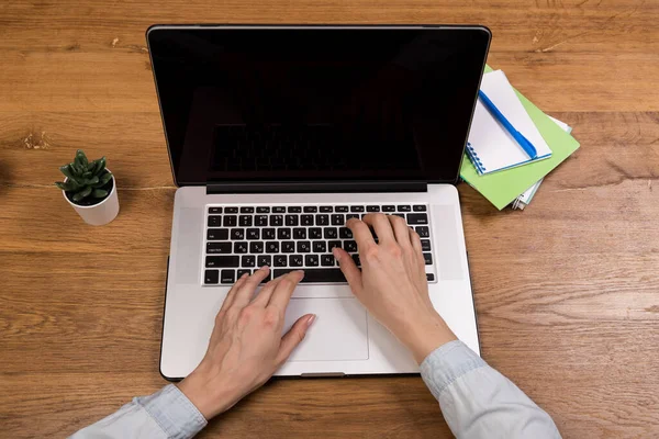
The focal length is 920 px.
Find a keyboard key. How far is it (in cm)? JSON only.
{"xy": [315, 274], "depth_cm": 105.4}
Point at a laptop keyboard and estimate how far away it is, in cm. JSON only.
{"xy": [293, 239], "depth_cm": 107.2}
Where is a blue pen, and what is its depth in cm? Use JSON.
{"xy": [509, 125], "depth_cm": 115.6}
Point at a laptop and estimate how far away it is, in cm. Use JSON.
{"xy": [312, 173], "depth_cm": 109.2}
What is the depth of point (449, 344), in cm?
98.6
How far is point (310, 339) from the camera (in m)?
1.023
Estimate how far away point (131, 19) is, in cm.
125.4
